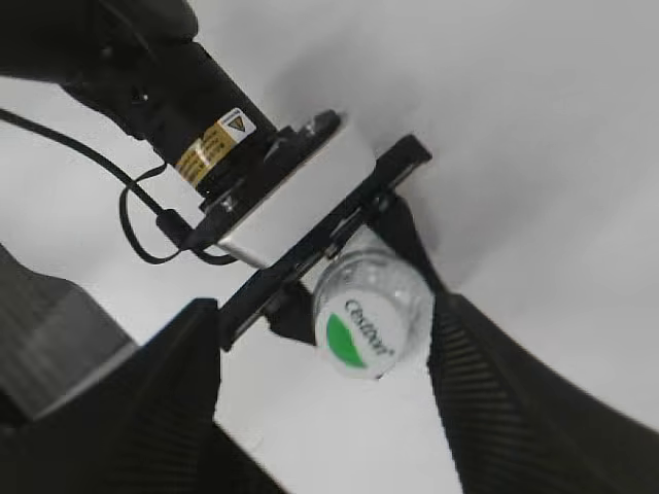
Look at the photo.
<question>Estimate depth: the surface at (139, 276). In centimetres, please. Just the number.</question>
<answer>37.8</answer>
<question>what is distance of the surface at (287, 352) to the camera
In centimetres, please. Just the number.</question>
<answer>35.6</answer>
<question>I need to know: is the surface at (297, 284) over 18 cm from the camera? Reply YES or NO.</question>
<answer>YES</answer>
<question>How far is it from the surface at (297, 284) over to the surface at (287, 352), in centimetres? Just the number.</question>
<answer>9.0</answer>
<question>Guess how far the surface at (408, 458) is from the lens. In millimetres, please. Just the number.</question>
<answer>339</answer>
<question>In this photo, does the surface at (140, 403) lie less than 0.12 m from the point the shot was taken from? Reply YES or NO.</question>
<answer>YES</answer>
